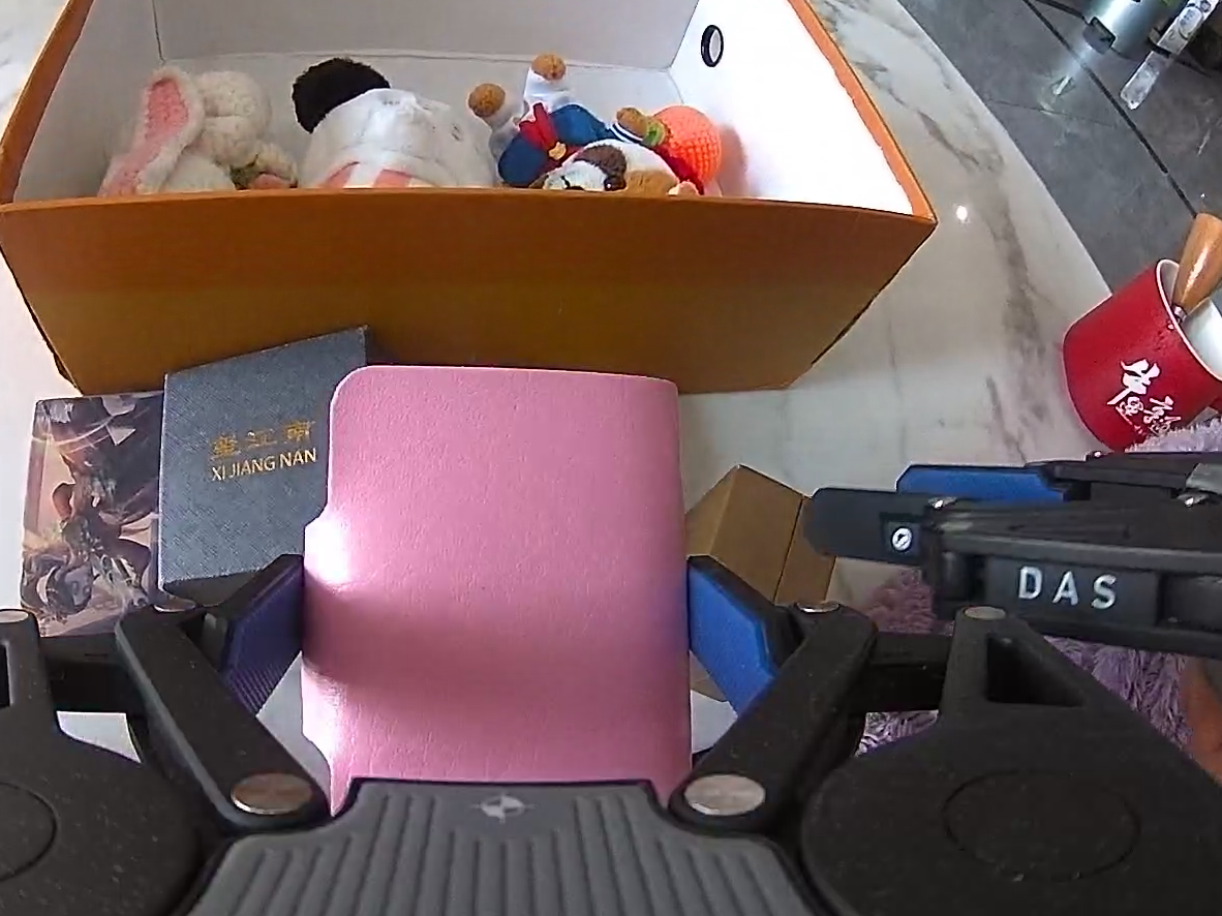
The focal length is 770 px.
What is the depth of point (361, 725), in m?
0.124
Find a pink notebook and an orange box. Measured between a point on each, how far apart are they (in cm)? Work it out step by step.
Pink notebook: at (494, 553), depth ≈ 13.2 cm
Orange box: at (458, 305), depth ≈ 23.4 cm
Gap in the image plane ≈ 5.5 cm
Depth gap = 23.4 − 13.2 = 10.2 cm
Straight-line distance = √(gap in the image plane² + depth gap²) = √(5.5² + 10.2²) = 11.6 cm
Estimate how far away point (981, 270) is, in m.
0.398
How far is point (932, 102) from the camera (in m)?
0.483
